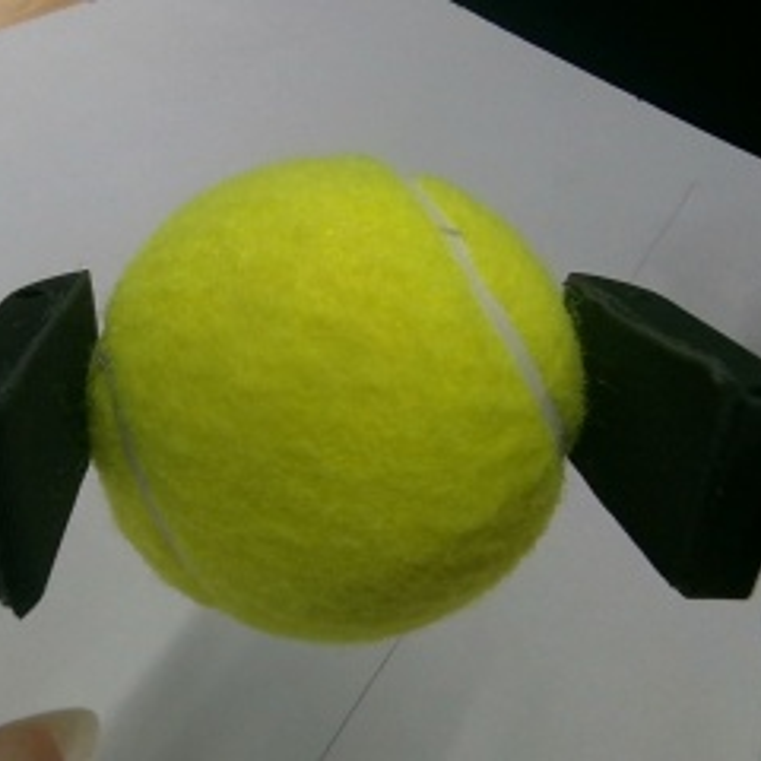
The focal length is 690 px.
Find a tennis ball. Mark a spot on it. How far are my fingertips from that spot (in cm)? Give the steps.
Where the fingertips would meet: at (312, 351), depth ≈ 10.8 cm
Tennis ball: at (334, 388), depth ≈ 7.8 cm
Ahead = object depth - fingertip depth = 7.8 - 10.8 = -3.0 cm
Right of the fingertips ≈ 0.1 cm
Down from the fingertips ≈ 0.5 cm
Distance = √(ahead² + right² + down²) = √((-3.0)² + 0.1² + 0.5²) = 3.0 cm
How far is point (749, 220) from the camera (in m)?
0.35
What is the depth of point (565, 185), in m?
0.34
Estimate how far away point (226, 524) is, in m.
0.09
